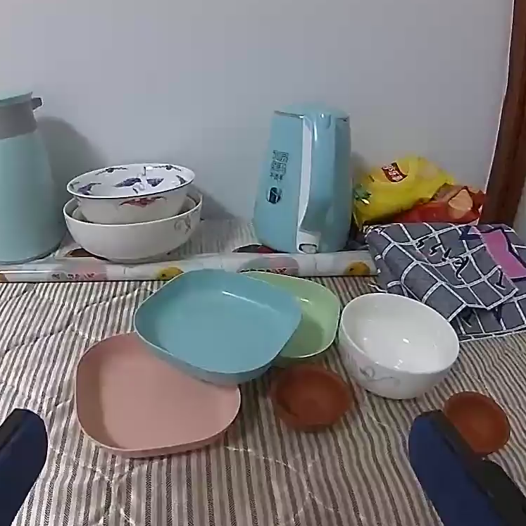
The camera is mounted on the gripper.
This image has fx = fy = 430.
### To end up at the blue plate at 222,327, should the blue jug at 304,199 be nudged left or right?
Left

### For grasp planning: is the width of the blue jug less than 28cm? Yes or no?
Yes

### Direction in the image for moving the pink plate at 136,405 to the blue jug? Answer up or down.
Up

